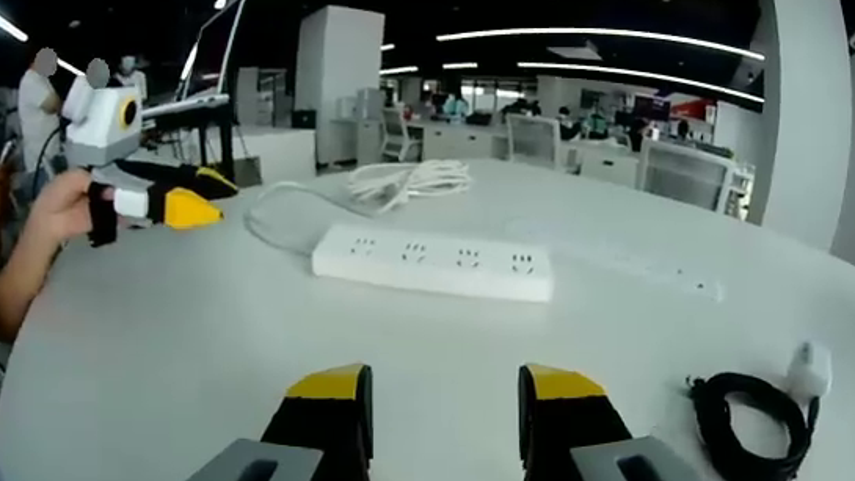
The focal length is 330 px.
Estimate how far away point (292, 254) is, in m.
0.31
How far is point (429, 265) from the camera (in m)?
0.26
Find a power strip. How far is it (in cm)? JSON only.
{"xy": [433, 264], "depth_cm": 26.5}
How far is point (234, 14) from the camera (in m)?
0.47
